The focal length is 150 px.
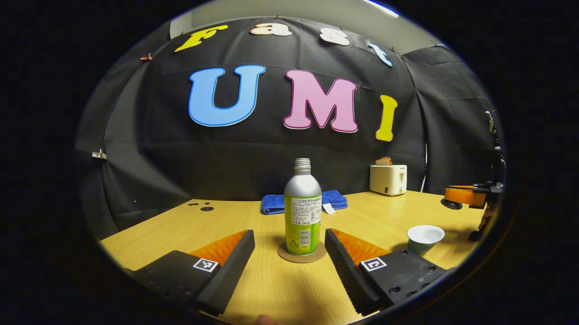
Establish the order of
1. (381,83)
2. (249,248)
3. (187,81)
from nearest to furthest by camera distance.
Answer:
(249,248), (187,81), (381,83)

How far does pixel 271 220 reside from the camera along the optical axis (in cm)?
41.6

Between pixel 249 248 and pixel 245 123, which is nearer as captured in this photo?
pixel 249 248

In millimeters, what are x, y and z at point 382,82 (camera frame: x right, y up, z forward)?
(544, 544, 586)

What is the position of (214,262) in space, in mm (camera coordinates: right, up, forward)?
(-52, -77, 67)

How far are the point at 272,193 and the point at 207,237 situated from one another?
1.195 feet

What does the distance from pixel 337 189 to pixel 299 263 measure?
512 mm

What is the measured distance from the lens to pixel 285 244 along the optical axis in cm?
26.7

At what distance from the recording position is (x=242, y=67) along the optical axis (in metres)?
0.461

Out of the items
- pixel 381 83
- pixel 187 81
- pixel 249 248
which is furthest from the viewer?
pixel 381 83

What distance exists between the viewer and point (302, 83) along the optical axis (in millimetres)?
523

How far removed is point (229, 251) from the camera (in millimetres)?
93

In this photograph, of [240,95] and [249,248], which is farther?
[240,95]

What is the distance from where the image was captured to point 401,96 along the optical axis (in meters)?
0.605

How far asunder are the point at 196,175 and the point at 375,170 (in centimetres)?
86.8

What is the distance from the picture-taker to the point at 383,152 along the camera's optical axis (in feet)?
2.187

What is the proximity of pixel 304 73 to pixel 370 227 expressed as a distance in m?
0.695

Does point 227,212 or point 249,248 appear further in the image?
point 227,212

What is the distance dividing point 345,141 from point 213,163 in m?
0.584

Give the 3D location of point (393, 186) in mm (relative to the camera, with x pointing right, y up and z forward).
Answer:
(500, -121, 554)

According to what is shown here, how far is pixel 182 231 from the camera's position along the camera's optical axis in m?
0.276

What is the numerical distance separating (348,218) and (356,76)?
76.3 cm

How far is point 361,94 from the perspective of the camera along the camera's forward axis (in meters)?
0.587
